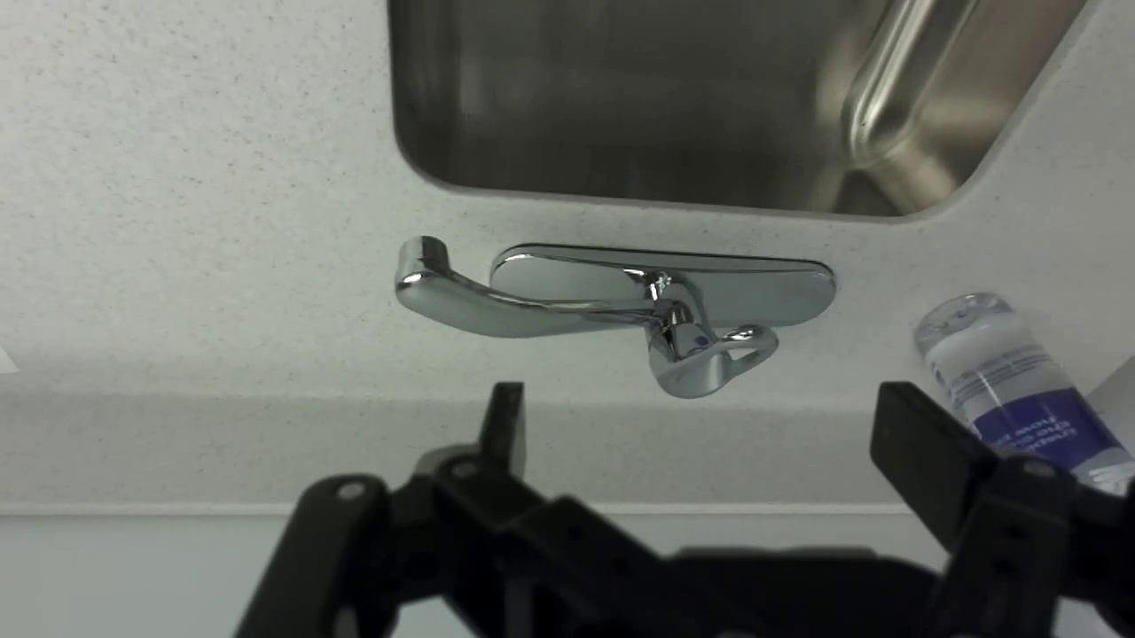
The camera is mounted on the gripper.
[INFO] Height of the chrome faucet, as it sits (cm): 14.8
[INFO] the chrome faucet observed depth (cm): 44.3
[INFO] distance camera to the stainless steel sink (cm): 52.5
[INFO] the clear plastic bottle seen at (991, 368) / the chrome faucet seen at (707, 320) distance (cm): 23.8
